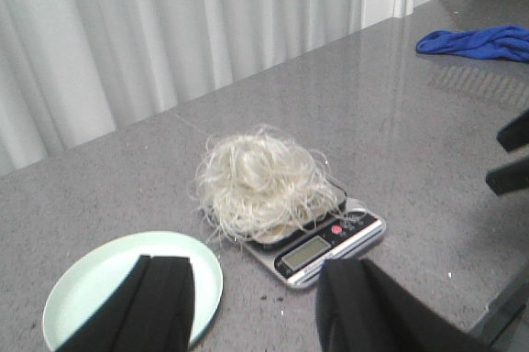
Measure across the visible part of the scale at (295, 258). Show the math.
Actual size: about 14.8 cm
Edge pixels: (267, 267), (383, 220)
Size in the image = sqrt((383 - 267)^2 + (267 - 220)^2) = 125 px
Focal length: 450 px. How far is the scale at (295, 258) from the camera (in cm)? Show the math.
Distance = focal length * actual size / size in the image = 450 * 14.8 / 125 = 53.3 cm
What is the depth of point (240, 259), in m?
0.521
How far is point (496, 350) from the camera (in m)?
0.075
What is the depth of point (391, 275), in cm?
48.2
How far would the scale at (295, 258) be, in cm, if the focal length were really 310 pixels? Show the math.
Distance = focal length * actual size / size in the image = 310 * 14.8 / 125 = 36.7 cm
